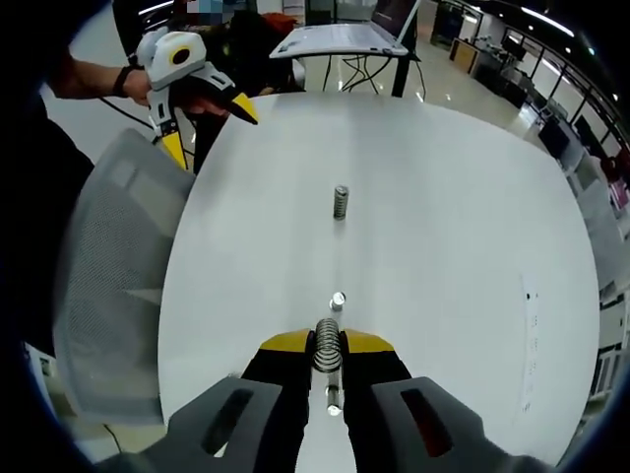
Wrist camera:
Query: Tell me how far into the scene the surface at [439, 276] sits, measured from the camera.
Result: 24.0 centimeters
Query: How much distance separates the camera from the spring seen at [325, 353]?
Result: 10.2 centimeters
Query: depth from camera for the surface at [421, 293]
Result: 23.2 centimeters
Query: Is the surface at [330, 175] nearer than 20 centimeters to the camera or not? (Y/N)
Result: N
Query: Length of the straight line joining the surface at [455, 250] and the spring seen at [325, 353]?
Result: 24.3 centimeters
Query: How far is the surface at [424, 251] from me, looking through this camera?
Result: 25.3 centimeters
